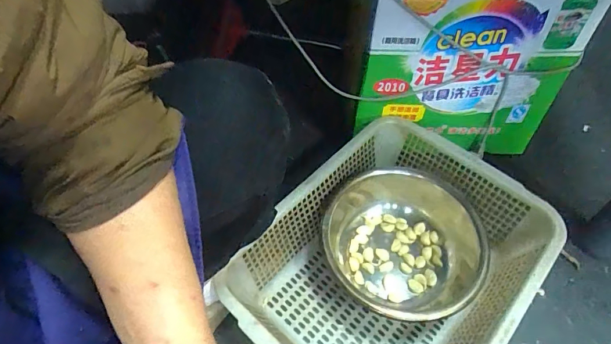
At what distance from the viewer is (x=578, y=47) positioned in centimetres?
68.2

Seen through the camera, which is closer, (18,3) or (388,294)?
(18,3)

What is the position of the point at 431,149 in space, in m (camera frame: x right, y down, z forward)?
(0.242, -0.043, 0.762)

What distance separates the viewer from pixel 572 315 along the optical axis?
0.692 metres

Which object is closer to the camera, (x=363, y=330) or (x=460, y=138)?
(x=363, y=330)

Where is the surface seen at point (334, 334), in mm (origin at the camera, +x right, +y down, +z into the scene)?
(48, 273, 669)

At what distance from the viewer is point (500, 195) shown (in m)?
0.702

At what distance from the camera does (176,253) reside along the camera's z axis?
0.285 meters

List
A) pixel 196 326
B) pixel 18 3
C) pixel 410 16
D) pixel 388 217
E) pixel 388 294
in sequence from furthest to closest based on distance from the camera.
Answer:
pixel 388 217 > pixel 388 294 > pixel 410 16 > pixel 196 326 > pixel 18 3

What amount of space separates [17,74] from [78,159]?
0.248 ft

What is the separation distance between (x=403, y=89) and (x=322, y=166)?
217 mm

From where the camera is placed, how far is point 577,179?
898 millimetres

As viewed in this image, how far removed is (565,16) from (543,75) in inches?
4.29

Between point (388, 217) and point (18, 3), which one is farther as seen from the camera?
point (388, 217)

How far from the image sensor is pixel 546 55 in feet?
2.271

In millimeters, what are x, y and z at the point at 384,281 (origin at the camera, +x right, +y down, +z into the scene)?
(144, 199, 722)

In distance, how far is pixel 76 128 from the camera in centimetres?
25.8

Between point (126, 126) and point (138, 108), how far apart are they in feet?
0.072

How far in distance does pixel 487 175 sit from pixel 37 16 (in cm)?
68.4

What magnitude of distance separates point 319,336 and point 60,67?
57.6cm

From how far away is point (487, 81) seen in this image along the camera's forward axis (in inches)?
28.59

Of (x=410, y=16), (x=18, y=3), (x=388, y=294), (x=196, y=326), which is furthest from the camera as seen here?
(x=388, y=294)

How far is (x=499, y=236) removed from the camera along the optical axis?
72.7 centimetres
